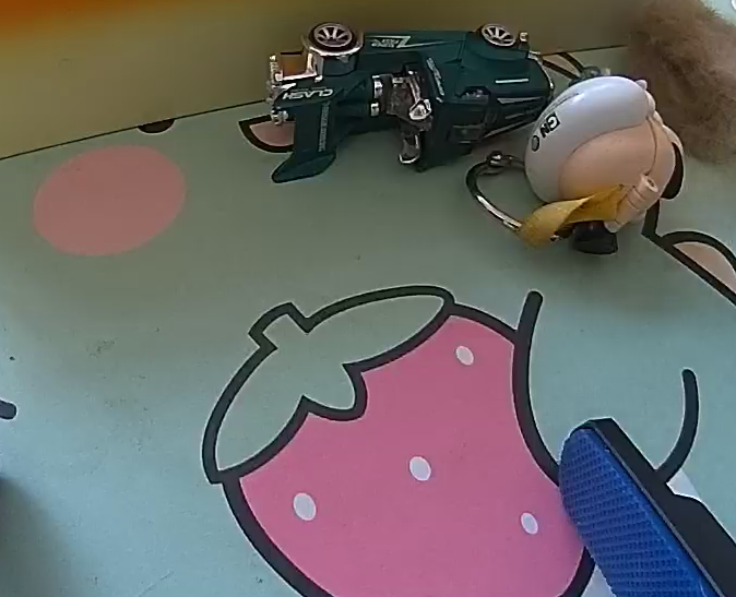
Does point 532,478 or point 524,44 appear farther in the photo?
point 524,44

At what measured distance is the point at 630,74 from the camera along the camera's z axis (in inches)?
7.97

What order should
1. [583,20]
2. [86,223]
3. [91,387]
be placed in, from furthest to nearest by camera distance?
[583,20], [86,223], [91,387]

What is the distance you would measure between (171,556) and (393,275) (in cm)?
7.4

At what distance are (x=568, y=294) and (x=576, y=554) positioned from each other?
2.32 inches

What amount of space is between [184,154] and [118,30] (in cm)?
3.6

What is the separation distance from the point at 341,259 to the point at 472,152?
5.1cm

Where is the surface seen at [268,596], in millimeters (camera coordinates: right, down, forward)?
(-15, 50, 103)

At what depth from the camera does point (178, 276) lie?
0.138 meters

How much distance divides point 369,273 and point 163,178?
2.16 inches

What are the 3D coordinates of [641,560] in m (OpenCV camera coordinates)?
(0.040, 0.038, 0.086)

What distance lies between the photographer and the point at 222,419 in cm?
12.1

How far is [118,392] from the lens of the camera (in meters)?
0.121

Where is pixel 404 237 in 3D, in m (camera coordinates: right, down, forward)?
(0.008, -0.014, 0.151)

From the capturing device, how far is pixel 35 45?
12.8 cm

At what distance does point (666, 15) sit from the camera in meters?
0.177

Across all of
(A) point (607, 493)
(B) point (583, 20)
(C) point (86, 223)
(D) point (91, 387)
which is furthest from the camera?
(B) point (583, 20)

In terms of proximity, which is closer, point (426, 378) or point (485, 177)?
point (426, 378)

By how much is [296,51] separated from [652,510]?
132 millimetres

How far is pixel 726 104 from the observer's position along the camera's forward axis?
16.5cm

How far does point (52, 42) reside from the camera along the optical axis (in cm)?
12.9

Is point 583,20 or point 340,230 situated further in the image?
point 583,20

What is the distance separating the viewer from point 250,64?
0.159 m
